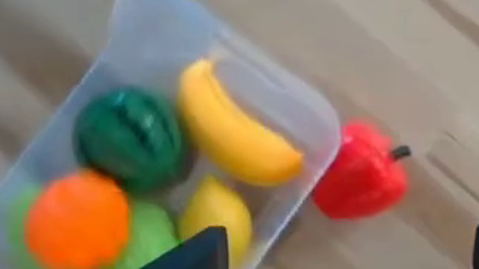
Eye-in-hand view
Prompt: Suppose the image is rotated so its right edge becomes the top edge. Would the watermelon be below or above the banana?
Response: below

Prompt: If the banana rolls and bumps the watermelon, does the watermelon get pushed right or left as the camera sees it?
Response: left

